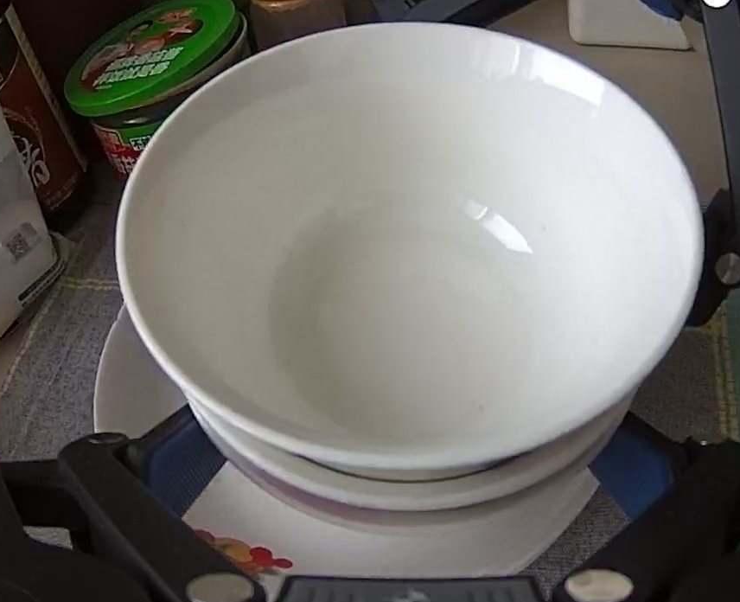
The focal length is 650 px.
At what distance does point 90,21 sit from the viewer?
1.084ft

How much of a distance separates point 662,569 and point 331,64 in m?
0.128

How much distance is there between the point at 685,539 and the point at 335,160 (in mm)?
116

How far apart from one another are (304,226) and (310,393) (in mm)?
42

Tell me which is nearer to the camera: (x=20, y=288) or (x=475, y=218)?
(x=475, y=218)

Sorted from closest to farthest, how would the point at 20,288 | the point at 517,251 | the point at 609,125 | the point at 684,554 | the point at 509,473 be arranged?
1. the point at 684,554
2. the point at 509,473
3. the point at 609,125
4. the point at 517,251
5. the point at 20,288

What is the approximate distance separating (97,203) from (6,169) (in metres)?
0.083

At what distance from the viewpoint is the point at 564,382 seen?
0.122m

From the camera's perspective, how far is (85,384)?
0.271m

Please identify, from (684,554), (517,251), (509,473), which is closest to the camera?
(684,554)

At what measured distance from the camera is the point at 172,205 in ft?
0.413

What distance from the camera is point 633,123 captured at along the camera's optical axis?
12.0 centimetres

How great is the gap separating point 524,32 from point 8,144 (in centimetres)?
33.0

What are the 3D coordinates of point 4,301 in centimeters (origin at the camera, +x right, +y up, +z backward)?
(-18.2, -0.4, -28.4)

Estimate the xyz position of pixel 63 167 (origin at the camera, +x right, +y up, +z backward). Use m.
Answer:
(-0.171, 0.071, -0.323)

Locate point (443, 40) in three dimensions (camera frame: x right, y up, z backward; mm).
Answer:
(17, 61, -143)

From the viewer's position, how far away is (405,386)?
135mm

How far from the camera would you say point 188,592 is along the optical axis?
0.062 meters

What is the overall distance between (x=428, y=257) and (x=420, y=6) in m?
0.069

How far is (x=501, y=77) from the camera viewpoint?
0.463 ft

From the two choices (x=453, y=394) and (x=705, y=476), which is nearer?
(x=705, y=476)

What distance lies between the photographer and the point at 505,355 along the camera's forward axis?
0.452 ft

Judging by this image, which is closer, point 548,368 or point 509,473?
point 509,473
